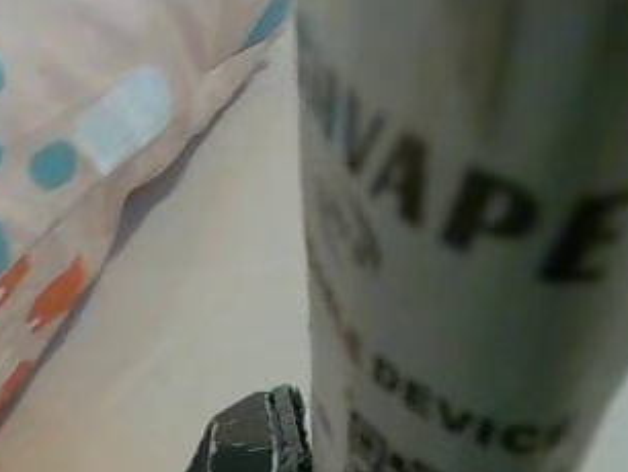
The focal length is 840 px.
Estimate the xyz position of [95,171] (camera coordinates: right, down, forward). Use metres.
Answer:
(-0.065, -0.019, 0.244)

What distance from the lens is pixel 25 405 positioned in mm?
246

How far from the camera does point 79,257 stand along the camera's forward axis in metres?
0.248

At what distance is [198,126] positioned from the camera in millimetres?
322

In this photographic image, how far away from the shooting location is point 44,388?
251 mm

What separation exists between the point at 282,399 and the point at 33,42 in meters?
0.170

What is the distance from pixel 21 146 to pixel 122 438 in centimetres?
8.9

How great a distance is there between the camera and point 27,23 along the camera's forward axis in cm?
22.4

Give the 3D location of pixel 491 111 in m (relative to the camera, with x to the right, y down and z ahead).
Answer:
(0.008, -0.006, 0.042)

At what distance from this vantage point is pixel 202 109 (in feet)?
1.053

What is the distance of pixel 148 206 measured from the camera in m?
0.316

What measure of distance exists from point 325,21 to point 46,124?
0.192 m

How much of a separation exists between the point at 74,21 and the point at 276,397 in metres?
0.182

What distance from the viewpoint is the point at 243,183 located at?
326 mm

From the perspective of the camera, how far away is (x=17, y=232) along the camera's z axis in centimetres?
21.1

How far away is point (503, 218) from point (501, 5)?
1.0cm

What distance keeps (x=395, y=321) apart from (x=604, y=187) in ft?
0.044

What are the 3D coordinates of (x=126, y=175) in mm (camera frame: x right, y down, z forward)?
(-62, -19, 267)
